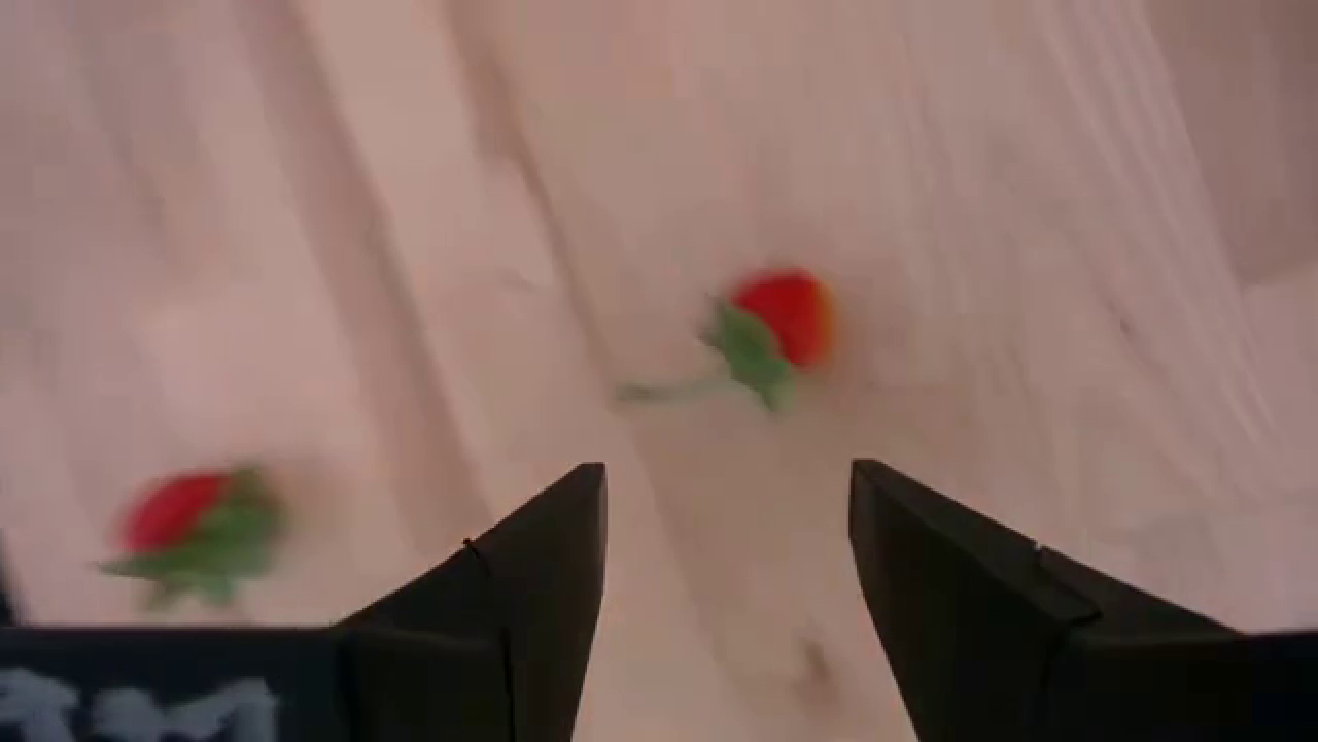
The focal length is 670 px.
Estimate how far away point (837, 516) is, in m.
0.17
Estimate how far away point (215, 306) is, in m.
0.20
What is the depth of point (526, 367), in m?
0.18
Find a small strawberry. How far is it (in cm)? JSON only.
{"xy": [779, 320], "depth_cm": 15.0}
